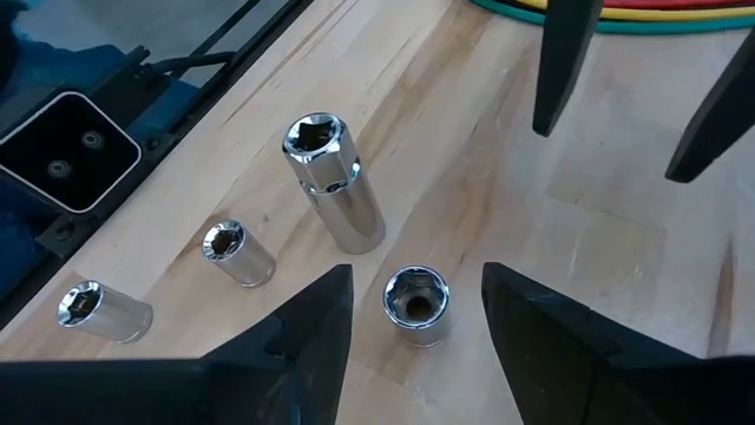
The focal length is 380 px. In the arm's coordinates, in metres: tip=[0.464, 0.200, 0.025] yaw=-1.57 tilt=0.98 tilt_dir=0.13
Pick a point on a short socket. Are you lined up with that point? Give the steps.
Short socket: pixel (415, 303)
Where the gripper would land, going straight down: (423, 291)
Error right in the picture ≈ -0.003 m
Error up in the picture ≈ -0.001 m
Picture right, in the arm's axes = (cos(yaw), sin(yaw)) = (cos(-1.57), sin(-1.57)) = (0.001, -1.000)
Picture up, in the arm's axes = (-sin(yaw), cos(yaw)) = (1.000, 0.001)
Move = error right × picture right + error up × picture up = -0.003 × (0.001, -1.000) + (-0.001) × (1.000, 0.001) = (-0.001, 0.003) m
Goal = tip + move = (0.464, 0.200) + (-0.001, 0.003) = (0.463, 0.203) m
Distance to move = √((-0.001)² + 0.003²) = 0.003 m
Lined up (within 0.02 m)? 0.003 < 0.02, so yes
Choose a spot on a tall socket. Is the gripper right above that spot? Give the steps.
Tall socket: pixel (336, 177)
Where the gripper would land, going straight down: (423, 291)
Error right in the picture ≈ -0.022 m
Error up in the picture ≈ 0.029 m
Picture right, in the arm's axes = (cos(yaw), sin(yaw)) = (cos(-1.57), sin(-1.57)) = (0.001, -1.000)
Picture up, in the arm's axes = (-sin(yaw), cos(yaw)) = (1.000, 0.001)
Move = error right × picture right + error up × picture up = -0.022 × (0.001, -1.000) + 0.029 × (1.000, 0.001) = (0.029, 0.022) m
Goal = tip + move = (0.464, 0.200) + (0.029, 0.022) = (0.493, 0.222) m
Distance to move = √(0.029² + 0.022²) = 0.036 m
Lined up (within 0.02 m)? 0.036 ≥ 0.02, so no
